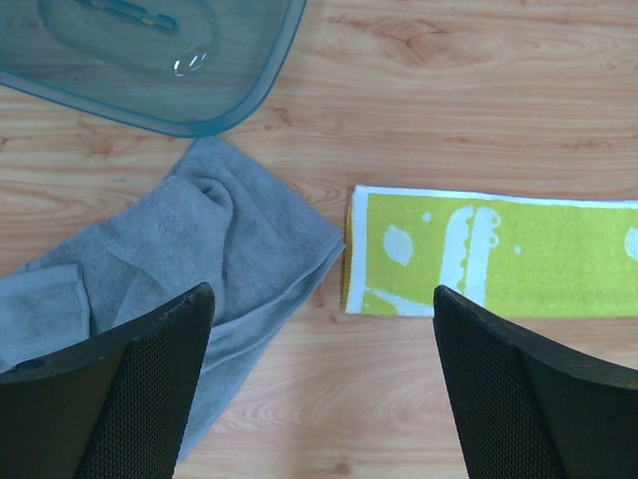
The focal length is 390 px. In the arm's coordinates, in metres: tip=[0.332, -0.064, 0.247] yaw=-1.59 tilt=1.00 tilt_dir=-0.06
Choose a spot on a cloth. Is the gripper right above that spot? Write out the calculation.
Cloth: at (43, 303)
Where the gripper would land: (309, 296)
Error right in the picture ≈ -0.234 m
Error up in the picture ≈ -0.008 m
Picture right, in the arm's axes = (cos(yaw), sin(yaw)) = (cos(-1.59), sin(-1.59)) = (-0.019, -1.000)
Picture up, in the arm's axes = (-sin(yaw), cos(yaw)) = (1.000, -0.019)
Move = error right · picture right + error up · picture up = -0.234 · (-0.019, -1.000) + (-0.008) · (1.000, -0.019) = (-0.004, 0.234) m
Goal = tip + move = (0.332, -0.064) + (-0.004, 0.234) = (0.328, 0.170) m
Length of the move = √((-0.004)² + 0.234²) = 0.234 m
Lined up (within 0.02 m)? 0.234 ≥ 0.02, so no
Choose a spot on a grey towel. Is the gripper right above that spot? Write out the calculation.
Grey towel: at (222, 225)
Where the gripper would land: (309, 296)
Error right in the picture ≈ -0.073 m
Error up in the picture ≈ 0.058 m
Picture right, in the arm's axes = (cos(yaw), sin(yaw)) = (cos(-1.59), sin(-1.59)) = (-0.019, -1.000)
Picture up, in the arm's axes = (-sin(yaw), cos(yaw)) = (1.000, -0.019)
Move = error right · picture right + error up · picture up = -0.073 · (-0.019, -1.000) + 0.058 · (1.000, -0.019) = (0.059, 0.072) m
Goal = tip + move = (0.332, -0.064) + (0.059, 0.072) = (0.391, 0.008) m
Length of the move = √(0.059² + 0.072²) = 0.093 m
Lined up (within 0.02 m)? 0.093 ≥ 0.02, so no
